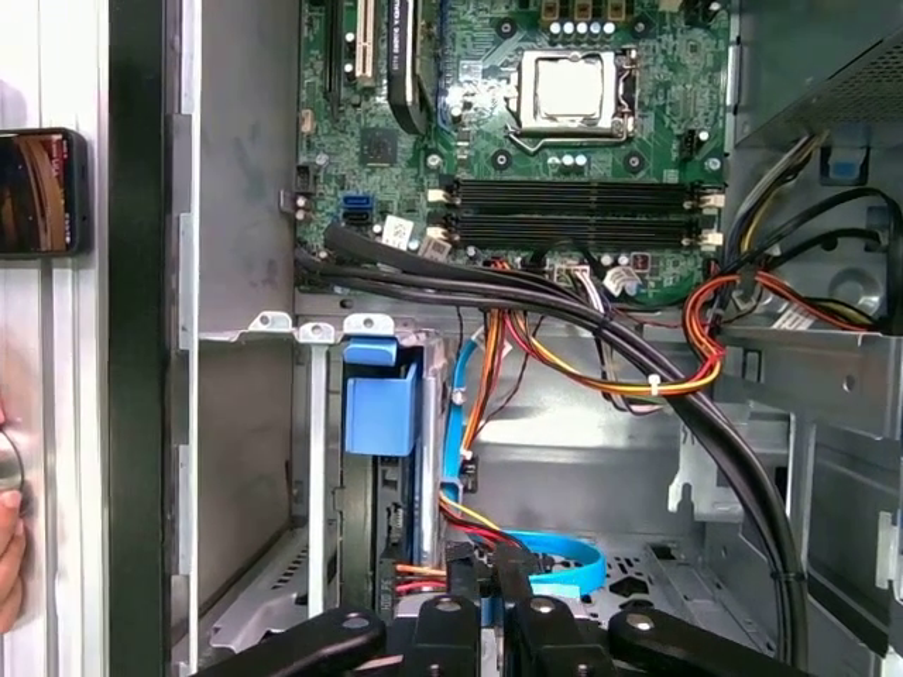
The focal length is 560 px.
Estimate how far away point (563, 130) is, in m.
0.312
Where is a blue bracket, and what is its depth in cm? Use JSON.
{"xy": [378, 409], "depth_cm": 18.8}
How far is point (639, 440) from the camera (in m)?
0.337
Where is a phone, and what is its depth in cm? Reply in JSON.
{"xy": [43, 191], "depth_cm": 34.4}
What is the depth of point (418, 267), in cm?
25.6
